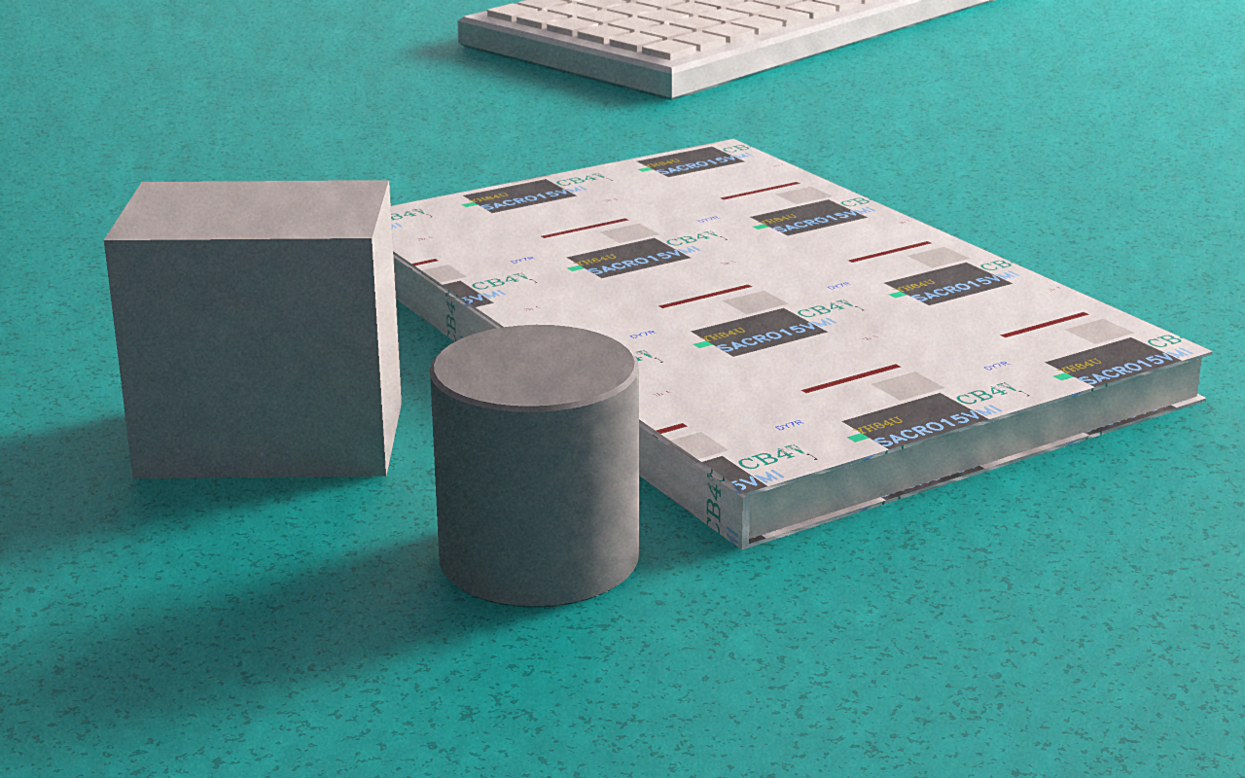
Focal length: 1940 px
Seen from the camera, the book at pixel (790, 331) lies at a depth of 0.538 metres.
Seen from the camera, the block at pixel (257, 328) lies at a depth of 0.474 metres.
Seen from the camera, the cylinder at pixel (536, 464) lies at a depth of 0.417 metres.
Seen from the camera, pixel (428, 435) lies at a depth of 0.513 metres.
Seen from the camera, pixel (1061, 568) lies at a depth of 0.448 metres.
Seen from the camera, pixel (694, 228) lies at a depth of 0.614 metres.
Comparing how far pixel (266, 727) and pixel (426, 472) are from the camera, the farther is pixel (426, 472).
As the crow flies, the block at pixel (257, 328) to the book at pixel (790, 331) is 0.150 metres.
